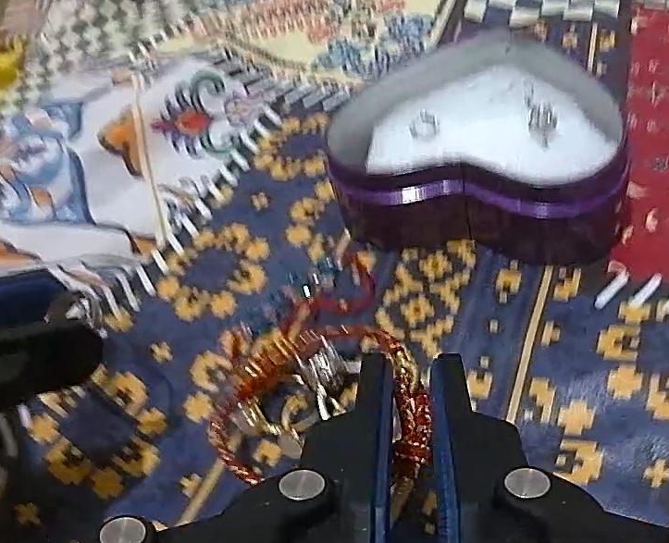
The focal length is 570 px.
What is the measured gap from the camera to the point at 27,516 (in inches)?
5.30

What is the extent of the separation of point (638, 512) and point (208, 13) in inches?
13.72

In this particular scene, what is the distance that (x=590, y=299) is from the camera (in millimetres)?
153

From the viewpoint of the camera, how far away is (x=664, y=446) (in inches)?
4.61

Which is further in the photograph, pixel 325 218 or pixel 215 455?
pixel 325 218

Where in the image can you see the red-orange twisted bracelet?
(316,388)

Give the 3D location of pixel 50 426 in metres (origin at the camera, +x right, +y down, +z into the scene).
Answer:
(-0.085, 0.047, 0.151)

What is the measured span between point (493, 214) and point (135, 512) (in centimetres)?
13.4

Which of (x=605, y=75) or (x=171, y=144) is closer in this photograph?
(x=605, y=75)

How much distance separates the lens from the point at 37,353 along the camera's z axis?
12.2 centimetres

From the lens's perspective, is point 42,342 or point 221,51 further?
point 221,51

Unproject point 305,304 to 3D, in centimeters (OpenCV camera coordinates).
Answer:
(-0.9, 1.1, 18.4)

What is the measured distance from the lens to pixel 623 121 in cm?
15.2

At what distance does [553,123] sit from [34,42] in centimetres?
71.8

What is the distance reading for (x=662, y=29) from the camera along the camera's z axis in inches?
8.97

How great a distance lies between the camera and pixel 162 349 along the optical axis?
18.2 centimetres

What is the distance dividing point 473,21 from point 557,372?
0.666 ft

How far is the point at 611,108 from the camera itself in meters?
0.160
